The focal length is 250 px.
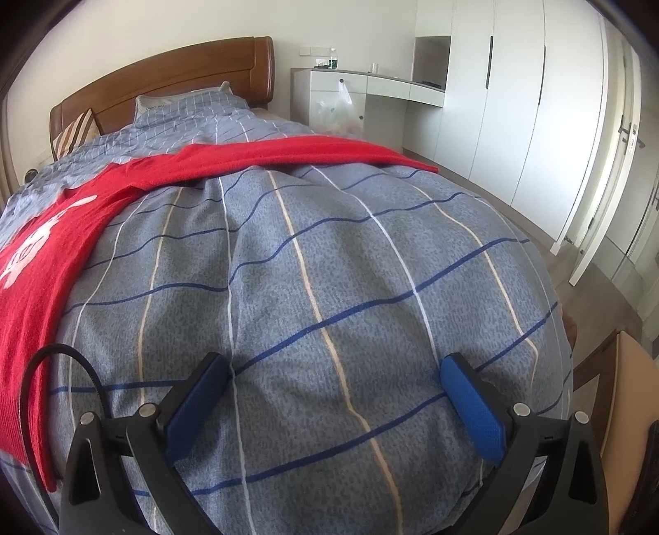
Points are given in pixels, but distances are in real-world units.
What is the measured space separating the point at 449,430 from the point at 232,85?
1.92 meters

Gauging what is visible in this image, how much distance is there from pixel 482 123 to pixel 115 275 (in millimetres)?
2093

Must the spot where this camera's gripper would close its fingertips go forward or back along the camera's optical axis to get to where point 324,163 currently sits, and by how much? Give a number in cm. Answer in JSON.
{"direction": "forward", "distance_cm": 8.9}

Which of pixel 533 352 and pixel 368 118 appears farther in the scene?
pixel 368 118

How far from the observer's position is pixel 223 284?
4.81 inches

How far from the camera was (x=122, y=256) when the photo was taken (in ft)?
0.43

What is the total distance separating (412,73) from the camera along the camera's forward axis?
1.70 m

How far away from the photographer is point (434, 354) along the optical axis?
0.10 metres

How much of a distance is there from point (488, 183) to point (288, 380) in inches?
79.06

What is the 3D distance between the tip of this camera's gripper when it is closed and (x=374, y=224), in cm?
7.1

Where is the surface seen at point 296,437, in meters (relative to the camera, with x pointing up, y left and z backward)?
(-0.052, 0.012, -0.073)

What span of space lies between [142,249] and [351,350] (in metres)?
0.15

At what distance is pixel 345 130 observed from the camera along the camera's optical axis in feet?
4.77

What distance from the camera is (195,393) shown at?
0.07 meters

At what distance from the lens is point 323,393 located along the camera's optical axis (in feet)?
0.27

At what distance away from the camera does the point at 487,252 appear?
4.54 inches

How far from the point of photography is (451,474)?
0.209 ft

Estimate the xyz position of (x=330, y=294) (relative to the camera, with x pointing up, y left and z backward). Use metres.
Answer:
(-0.005, 0.001, -0.106)

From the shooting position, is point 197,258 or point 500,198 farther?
point 500,198

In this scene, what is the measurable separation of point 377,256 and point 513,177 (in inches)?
72.32

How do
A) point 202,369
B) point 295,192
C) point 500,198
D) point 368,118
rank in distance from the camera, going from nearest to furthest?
point 202,369, point 295,192, point 500,198, point 368,118

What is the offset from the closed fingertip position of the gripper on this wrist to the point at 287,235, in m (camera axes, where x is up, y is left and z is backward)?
(0.062, 0.026, -0.006)

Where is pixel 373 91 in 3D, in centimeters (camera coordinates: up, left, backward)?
(129.8, -27.4, -135.0)

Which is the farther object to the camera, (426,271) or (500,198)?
(500,198)

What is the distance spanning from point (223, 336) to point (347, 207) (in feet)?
0.33

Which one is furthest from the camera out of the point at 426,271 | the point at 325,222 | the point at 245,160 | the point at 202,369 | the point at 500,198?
the point at 500,198

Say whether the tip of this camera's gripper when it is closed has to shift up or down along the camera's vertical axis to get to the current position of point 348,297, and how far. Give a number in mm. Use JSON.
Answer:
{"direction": "up", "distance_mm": 30}
